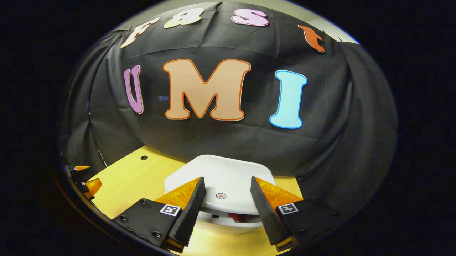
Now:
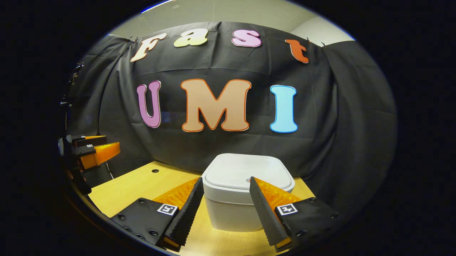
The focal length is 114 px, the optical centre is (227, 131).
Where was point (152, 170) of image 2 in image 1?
[141, 157]
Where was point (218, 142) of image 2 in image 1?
[207, 131]
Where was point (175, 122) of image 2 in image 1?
[158, 108]
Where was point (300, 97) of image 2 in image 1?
[311, 89]
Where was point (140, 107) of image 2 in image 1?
[127, 92]
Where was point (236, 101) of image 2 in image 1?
[230, 85]
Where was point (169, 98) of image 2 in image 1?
[152, 82]
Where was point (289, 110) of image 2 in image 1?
[295, 102]
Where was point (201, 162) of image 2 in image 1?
[190, 150]
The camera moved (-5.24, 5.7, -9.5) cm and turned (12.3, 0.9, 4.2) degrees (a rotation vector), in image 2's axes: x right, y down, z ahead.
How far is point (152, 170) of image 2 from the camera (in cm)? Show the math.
Same point in image 1: (141, 157)
Lens distortion: too large to triangulate
Depth ≈ 59.7 cm
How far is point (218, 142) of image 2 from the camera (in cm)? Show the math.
Same point in image 1: (207, 131)
Lens distortion: small
With the camera's turn undone = (207, 131) rotated by (-12.3, -0.9, -4.2) degrees = (206, 157)
Parallax in y = 157 - 142 = 15 px
Pixels from centre = 157 - 131 = 26 px
Depth = (focal length · move down - pixels from centre · move ahead) / parallax = (114 · 5.7 - 26 · (-9.5)) / 15 = (649.8 - (-247)) / 15 = 896.8 / 15 = 59.8 cm
